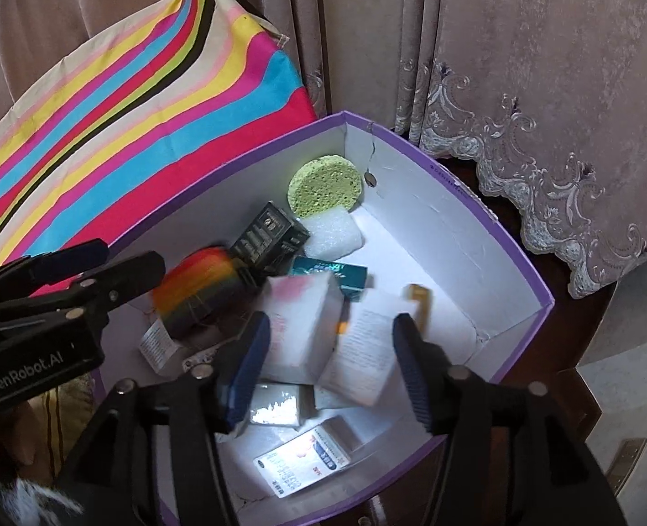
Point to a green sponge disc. (326, 184)
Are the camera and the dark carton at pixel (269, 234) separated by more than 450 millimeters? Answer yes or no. No
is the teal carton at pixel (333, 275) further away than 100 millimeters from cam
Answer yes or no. Yes
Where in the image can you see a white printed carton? (365, 348)
